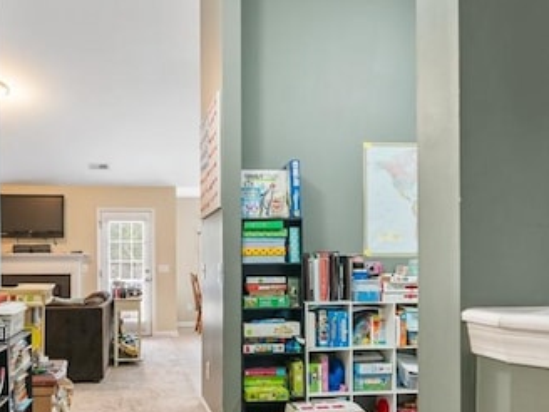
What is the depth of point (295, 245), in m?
3.555
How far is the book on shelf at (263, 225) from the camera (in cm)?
343.9
